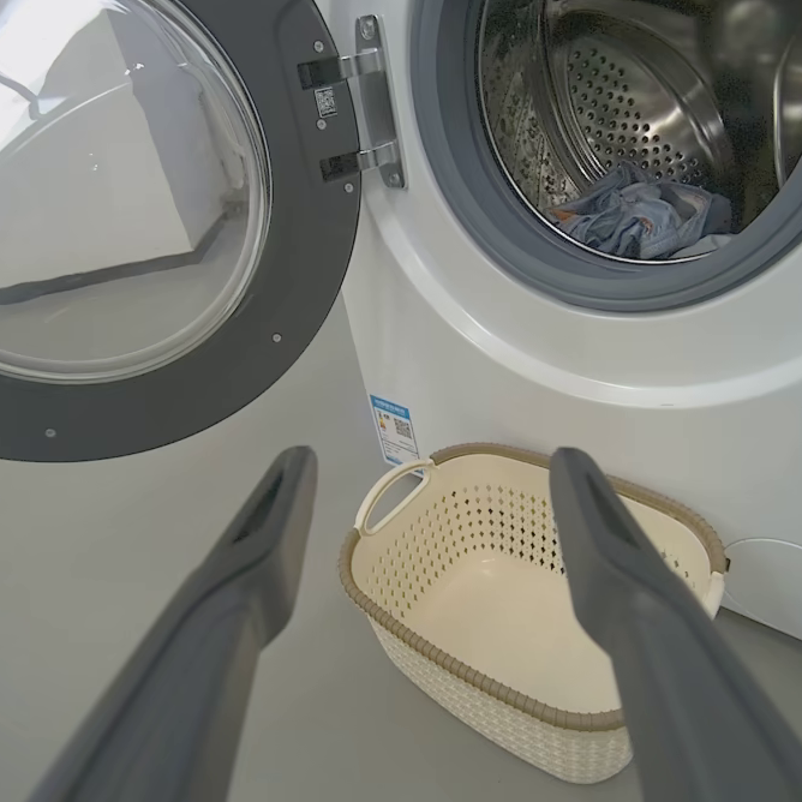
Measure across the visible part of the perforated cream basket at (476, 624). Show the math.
True size ≈ 24.6 cm
Edges: (425, 460), (517, 756)
Size in the image = √((517 - 425)² + (756 - 460)²) = 310 px
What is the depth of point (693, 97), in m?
0.632
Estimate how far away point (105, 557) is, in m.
0.725
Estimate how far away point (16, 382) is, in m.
0.435
